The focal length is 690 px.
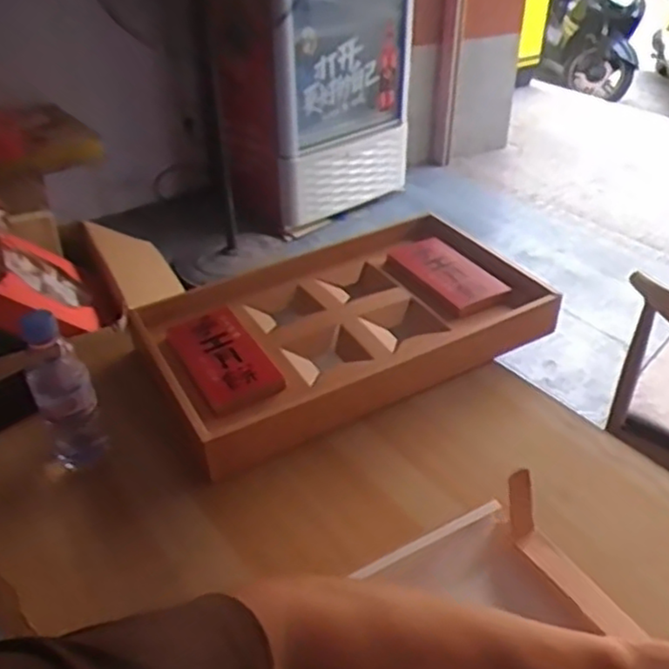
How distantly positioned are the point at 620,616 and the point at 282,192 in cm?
232.4

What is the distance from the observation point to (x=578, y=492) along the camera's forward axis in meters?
0.69

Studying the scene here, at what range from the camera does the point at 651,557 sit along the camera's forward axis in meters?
0.64

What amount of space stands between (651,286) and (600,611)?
698 millimetres

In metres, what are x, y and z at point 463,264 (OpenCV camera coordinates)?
(0.178, -0.096, 0.953)

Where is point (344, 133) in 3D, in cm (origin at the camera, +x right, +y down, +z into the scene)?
(4.0, -79.4, 273.8)

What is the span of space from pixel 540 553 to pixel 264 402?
318mm

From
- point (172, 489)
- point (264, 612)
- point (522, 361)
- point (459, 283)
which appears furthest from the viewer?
point (522, 361)

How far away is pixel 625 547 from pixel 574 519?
0.05m

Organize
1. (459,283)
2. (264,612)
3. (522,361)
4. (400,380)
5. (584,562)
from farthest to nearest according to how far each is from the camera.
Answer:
(522,361) → (459,283) → (400,380) → (584,562) → (264,612)

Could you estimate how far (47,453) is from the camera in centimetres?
73.4

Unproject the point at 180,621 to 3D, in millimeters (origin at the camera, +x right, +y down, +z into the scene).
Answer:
(-89, 167, 403)

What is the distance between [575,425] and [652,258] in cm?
213.1

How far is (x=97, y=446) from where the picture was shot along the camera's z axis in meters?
0.76

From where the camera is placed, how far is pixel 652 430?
122.3 cm

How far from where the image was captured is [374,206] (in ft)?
9.61

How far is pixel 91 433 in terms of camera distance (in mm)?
764

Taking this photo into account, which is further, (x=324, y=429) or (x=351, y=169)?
(x=351, y=169)

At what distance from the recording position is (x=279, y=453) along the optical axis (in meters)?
0.75

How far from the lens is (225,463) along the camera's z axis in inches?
28.10

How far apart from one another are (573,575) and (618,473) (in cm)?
14.4

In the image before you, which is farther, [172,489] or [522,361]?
[522,361]

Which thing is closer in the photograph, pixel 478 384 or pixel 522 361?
pixel 478 384
